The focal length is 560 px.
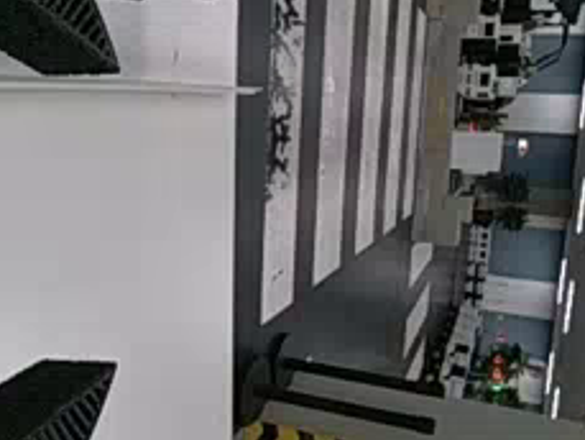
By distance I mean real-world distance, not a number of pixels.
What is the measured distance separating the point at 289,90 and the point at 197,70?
2.204 meters

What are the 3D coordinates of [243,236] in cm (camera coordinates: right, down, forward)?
(-21.3, 7.4, 248.4)

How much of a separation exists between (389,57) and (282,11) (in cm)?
227.1

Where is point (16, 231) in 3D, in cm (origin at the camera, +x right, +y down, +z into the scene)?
(-21.5, 0.9, 44.1)

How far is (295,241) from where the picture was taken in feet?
10.056

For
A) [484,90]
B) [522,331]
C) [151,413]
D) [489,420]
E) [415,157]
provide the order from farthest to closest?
[522,331]
[484,90]
[415,157]
[489,420]
[151,413]

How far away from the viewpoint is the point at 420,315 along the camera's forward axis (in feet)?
26.822

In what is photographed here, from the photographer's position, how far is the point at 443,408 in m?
2.985

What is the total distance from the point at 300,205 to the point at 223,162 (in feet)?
7.798

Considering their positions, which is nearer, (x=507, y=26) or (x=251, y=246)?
(x=251, y=246)

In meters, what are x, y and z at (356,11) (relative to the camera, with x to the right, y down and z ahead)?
(0.430, -1.391, 3.670)

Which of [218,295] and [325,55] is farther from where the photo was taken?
[325,55]

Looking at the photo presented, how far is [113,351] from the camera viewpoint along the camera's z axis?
559 millimetres

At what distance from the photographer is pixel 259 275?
2683mm

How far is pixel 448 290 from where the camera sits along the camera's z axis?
38.524 feet

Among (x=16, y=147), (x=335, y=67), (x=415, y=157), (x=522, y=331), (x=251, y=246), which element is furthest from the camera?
(x=522, y=331)

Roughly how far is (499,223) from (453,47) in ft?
24.643

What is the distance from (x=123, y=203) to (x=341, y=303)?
11.857 feet

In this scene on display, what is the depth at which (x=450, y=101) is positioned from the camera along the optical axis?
24.876ft

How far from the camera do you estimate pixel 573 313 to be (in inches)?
427.65

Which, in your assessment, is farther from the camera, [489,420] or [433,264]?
[433,264]

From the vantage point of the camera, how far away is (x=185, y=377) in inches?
26.97

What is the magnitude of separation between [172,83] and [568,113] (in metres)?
14.491
